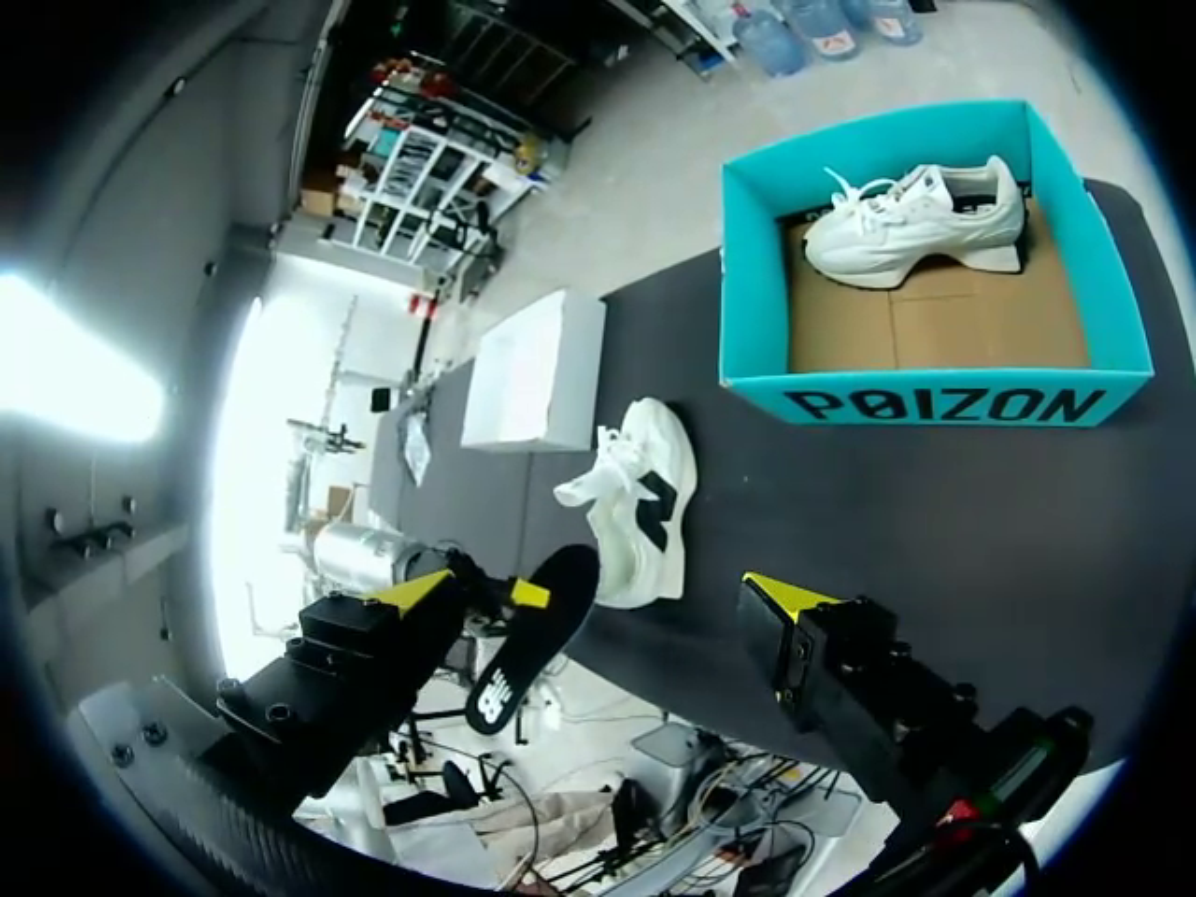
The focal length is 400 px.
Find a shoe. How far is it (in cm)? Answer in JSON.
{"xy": [641, 484], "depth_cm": 50.1}
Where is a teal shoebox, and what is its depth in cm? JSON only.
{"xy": [795, 359], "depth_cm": 43.0}
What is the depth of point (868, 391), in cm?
26.2
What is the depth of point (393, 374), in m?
4.458
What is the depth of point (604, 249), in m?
2.166
